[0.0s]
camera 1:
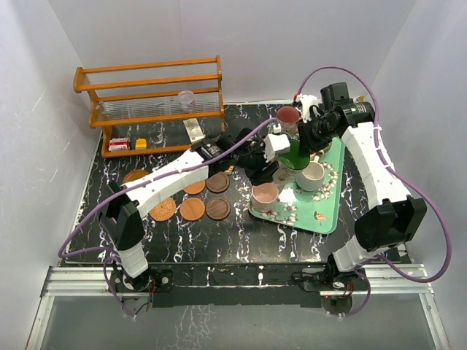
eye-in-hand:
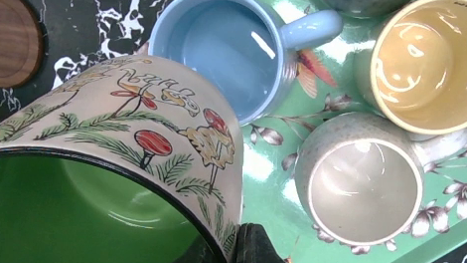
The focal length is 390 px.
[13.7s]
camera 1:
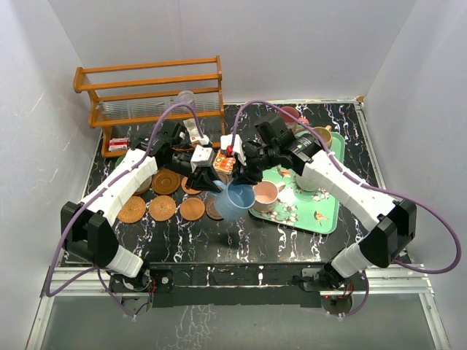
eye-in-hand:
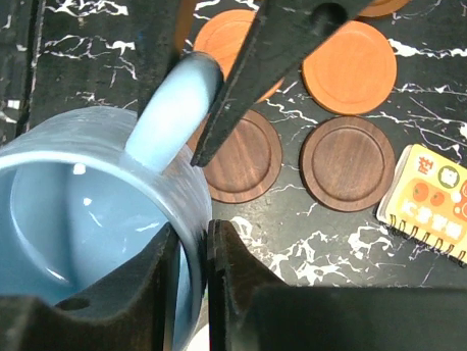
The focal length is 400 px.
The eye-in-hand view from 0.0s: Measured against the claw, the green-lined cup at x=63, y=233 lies left.
